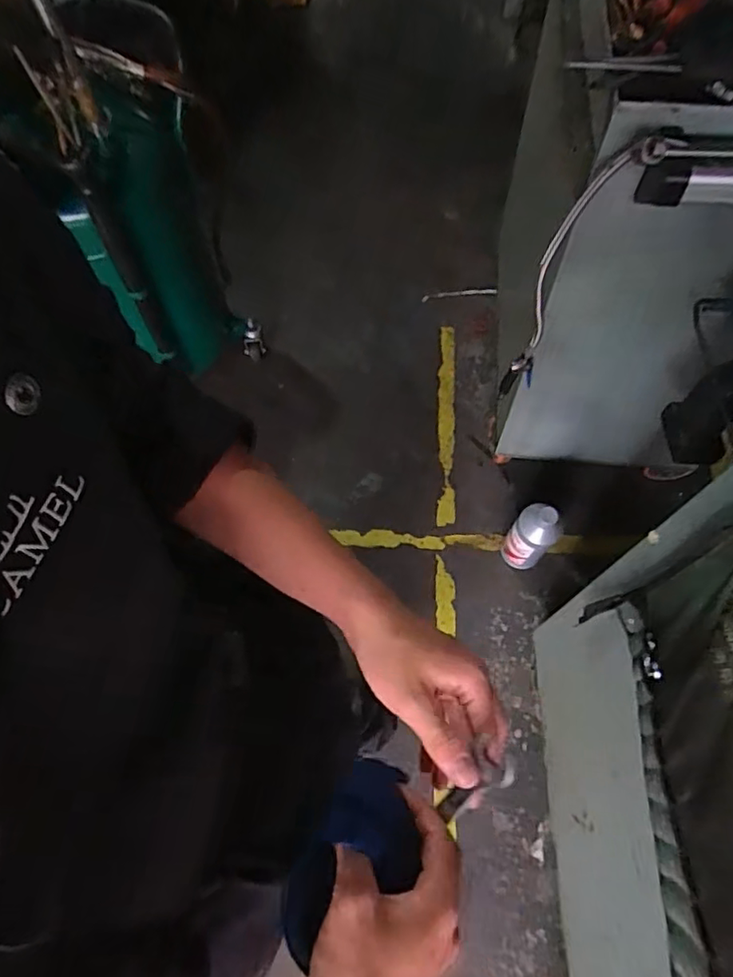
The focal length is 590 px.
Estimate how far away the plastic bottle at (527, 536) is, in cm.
134.7
